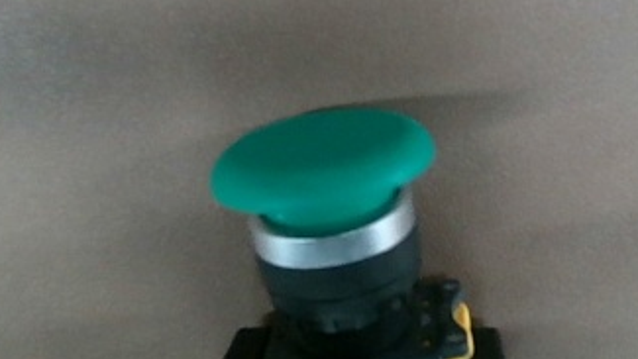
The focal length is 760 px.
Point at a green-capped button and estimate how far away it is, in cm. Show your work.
Position in the image: (319, 171)
Edges: (216, 199), (433, 145)
Apparent span = √((433 − 216)² + (199 − 145)²) = 224 px
Real span ≈ 3.9 cm
Depth = focal length × real span ÷ apparent span = 760 × 3.9 ÷ 224 = 13.2 cm
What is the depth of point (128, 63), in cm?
14.6
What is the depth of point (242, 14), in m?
0.144
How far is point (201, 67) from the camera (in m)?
0.146
